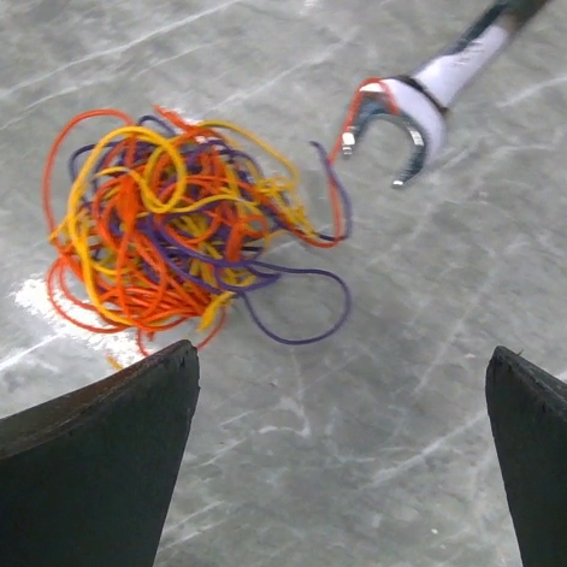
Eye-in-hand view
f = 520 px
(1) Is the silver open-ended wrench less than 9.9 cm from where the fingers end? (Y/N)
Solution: N.
